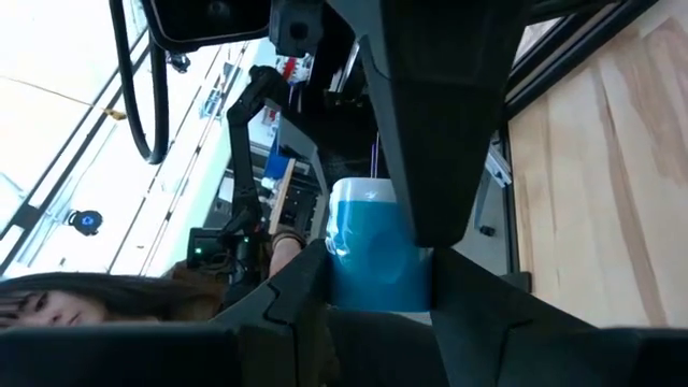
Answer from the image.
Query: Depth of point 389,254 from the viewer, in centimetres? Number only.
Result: 9.0
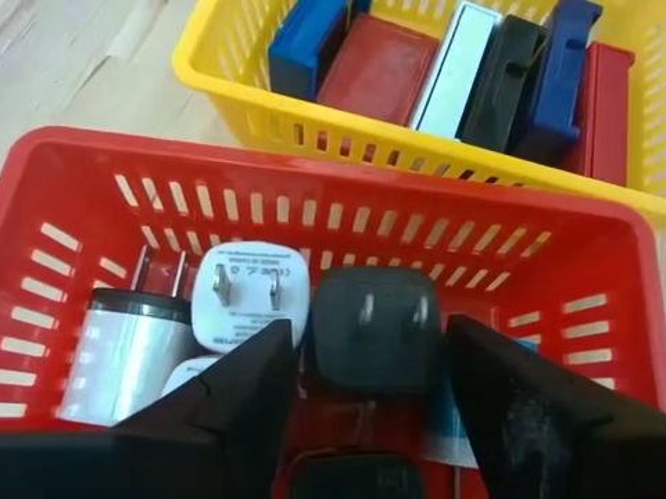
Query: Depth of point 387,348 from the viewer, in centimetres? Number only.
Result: 9.4
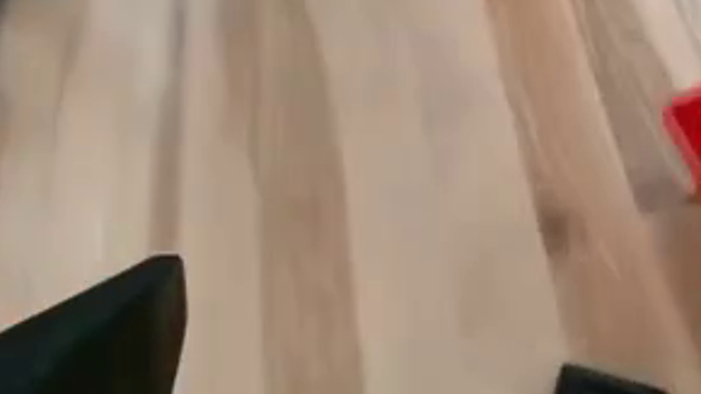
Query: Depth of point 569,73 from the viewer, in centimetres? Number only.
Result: 38.1
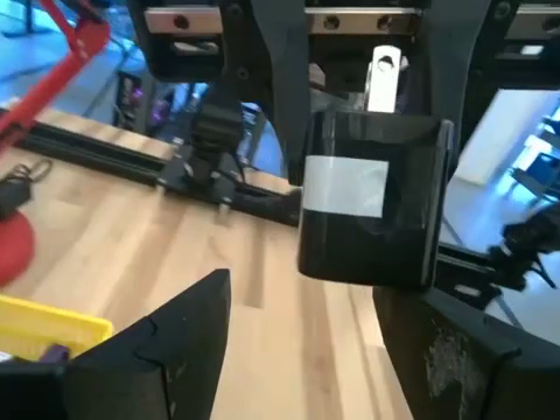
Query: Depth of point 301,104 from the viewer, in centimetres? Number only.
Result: 10.8
